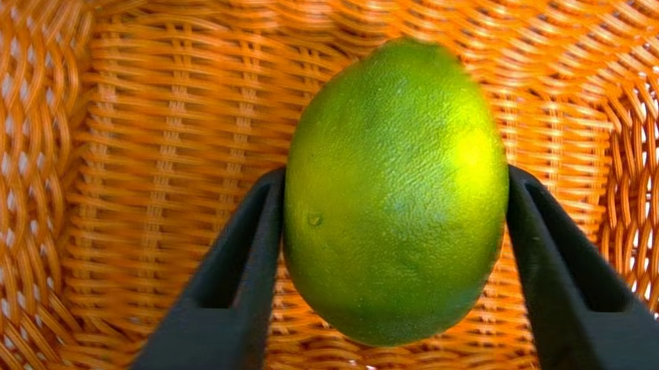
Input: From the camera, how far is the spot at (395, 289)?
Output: 10 centimeters.
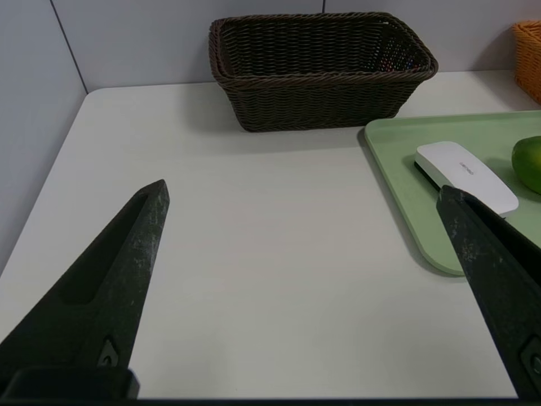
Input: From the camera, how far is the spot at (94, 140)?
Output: 52 centimeters.
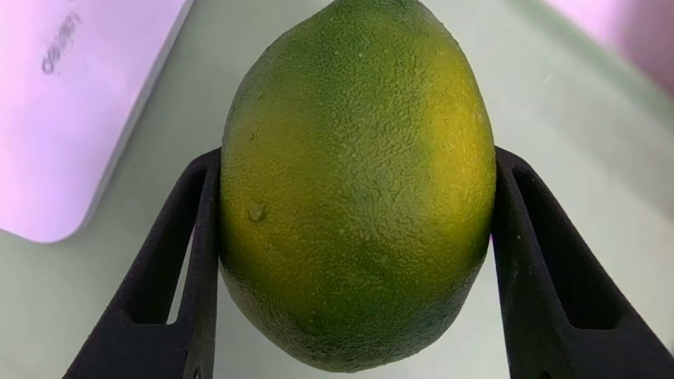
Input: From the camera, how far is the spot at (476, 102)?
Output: 11 centimeters.
